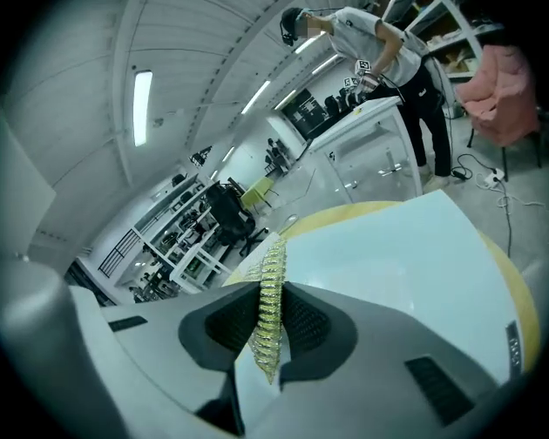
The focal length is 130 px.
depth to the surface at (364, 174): 167.4 centimeters
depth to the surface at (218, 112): 327.8 centimeters
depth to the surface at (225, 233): 196.5 centimeters
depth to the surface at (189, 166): 354.5 centimeters
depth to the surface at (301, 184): 331.7 centimeters
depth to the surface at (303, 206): 233.4 centimeters
